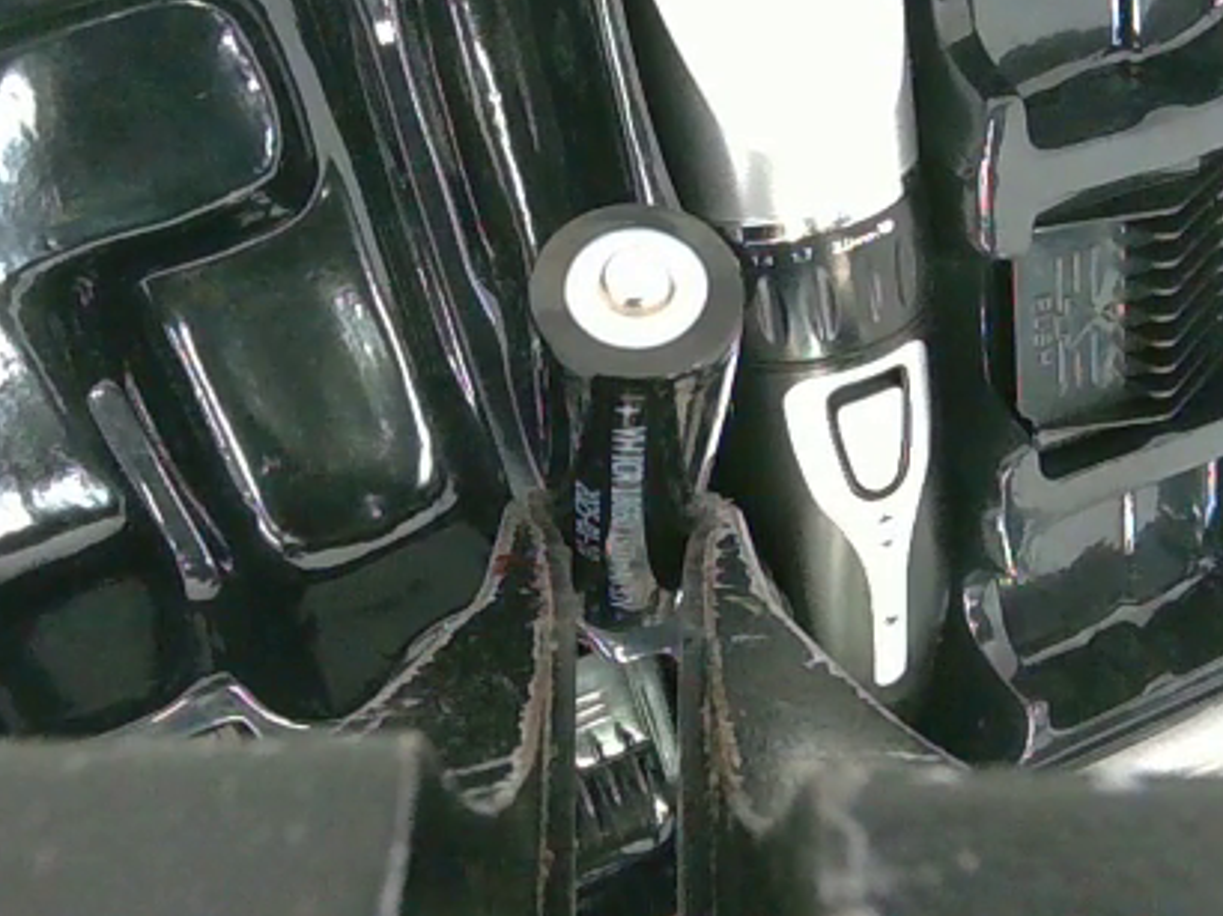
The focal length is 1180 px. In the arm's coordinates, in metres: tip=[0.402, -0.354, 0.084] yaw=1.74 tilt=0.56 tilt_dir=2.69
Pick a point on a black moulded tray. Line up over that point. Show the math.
Black moulded tray: at (129, 168)
Going straight down, the gripper lands at: (640, 526)
Offset right in the image ≈ -0.056 m
Offset up in the image ≈ 0.038 m
Image right, in the arm's axes = (cos(yaw), sin(yaw)) = (cos(1.74), sin(1.74)) = (-0.168, 0.986)
Image up, in the arm's axes = (-sin(yaw), cos(yaw)) = (-0.986, -0.168)
Move = offset right × image right + offset up × image up = -0.056 × (-0.168, 0.986) + 0.038 × (-0.986, -0.168) = (-0.028, -0.062) m
Target = tip + move = (0.402, -0.354) + (-0.028, -0.062) = (0.374, -0.416) m
Distance to move = √((-0.028)² + (-0.062)²) = 0.068 m
Lined up before moving (within 0.02 m)? 0.068 ≥ 0.02, so no
